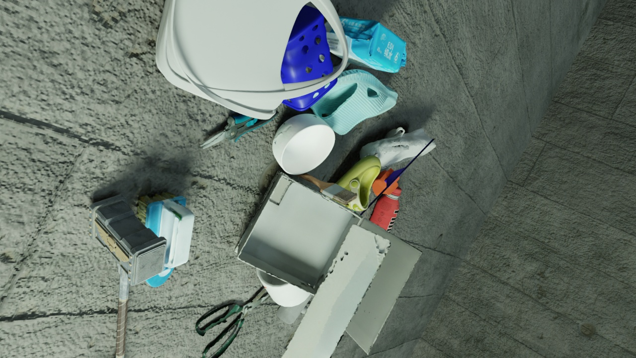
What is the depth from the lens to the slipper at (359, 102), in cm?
81.3
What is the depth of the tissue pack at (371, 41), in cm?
72.7
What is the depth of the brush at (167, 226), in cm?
60.7
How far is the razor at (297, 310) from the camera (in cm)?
107.2
